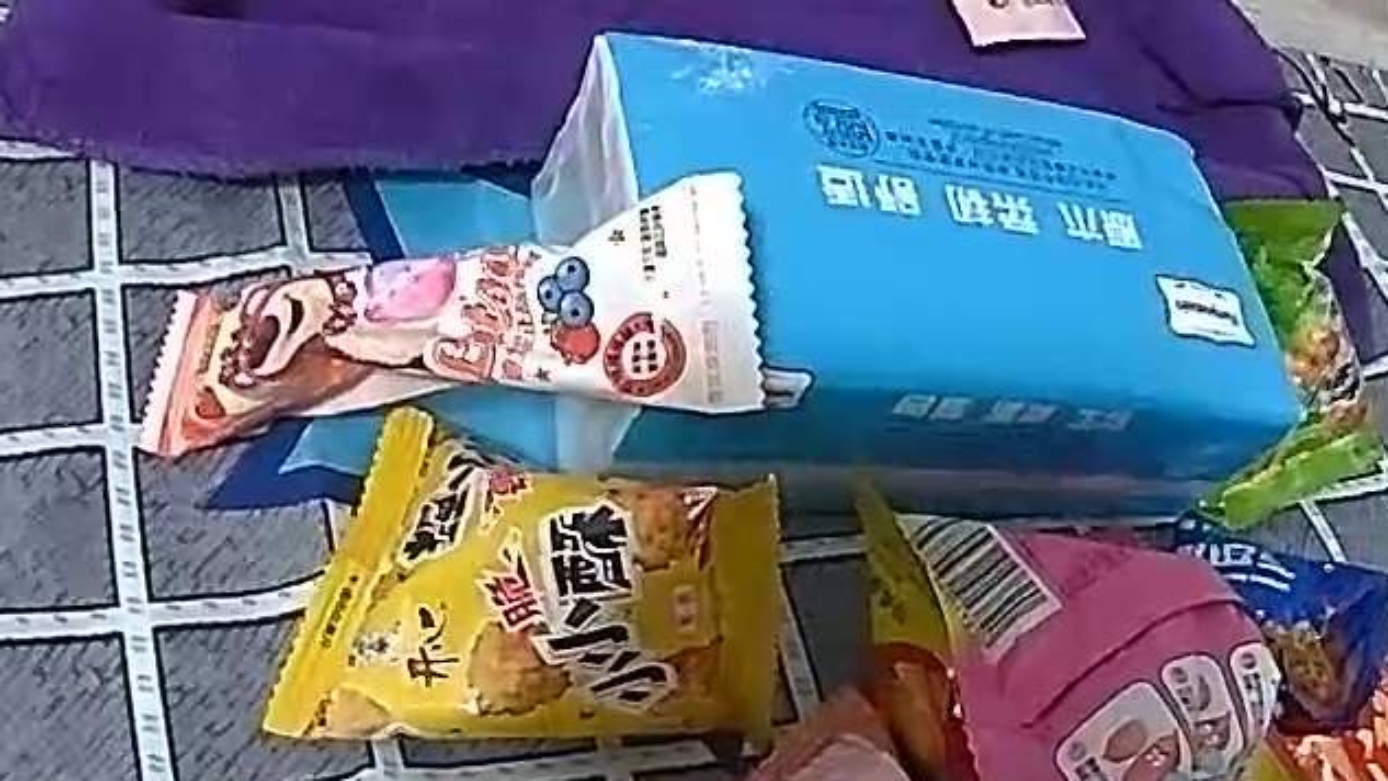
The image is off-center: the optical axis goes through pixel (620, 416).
Along the camera axes (x forward, y left, z up), how far is the yellow packet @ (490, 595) from the camera in each direction? Give signed values in cm.

21.7, 1.8, -2.0

